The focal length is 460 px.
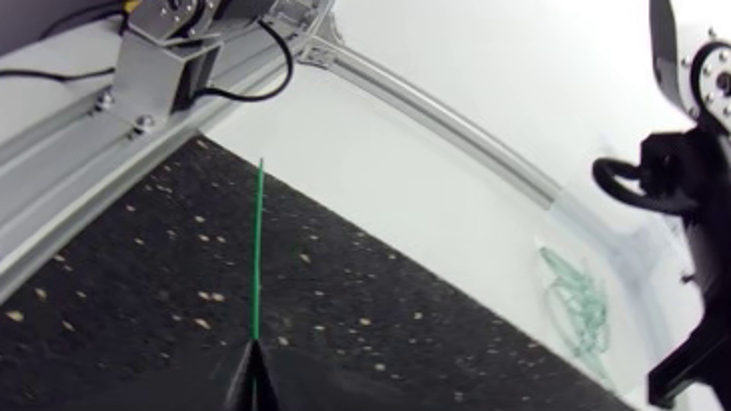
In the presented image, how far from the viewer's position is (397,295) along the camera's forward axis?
1.153 feet

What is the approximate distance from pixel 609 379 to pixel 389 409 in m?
0.525

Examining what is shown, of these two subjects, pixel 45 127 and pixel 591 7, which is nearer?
pixel 45 127

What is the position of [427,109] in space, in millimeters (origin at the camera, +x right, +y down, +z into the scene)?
(100, -148, 694)

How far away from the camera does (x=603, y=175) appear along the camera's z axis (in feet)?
0.733

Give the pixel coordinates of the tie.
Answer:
[259, 251]

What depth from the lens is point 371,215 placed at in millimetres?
440

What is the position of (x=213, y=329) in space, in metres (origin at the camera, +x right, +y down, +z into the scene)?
(-0.086, 0.072, 0.245)

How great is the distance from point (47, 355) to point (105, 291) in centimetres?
5.4

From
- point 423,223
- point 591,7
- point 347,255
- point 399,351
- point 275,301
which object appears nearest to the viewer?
point 275,301

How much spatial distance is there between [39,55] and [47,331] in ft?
1.096

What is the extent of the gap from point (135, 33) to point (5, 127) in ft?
0.438

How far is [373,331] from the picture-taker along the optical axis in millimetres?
311

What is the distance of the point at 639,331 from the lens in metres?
0.475

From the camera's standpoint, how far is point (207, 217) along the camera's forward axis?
30.8 centimetres

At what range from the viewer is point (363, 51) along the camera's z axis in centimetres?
69.7

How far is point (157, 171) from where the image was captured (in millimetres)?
315

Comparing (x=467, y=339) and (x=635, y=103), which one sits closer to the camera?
(x=467, y=339)
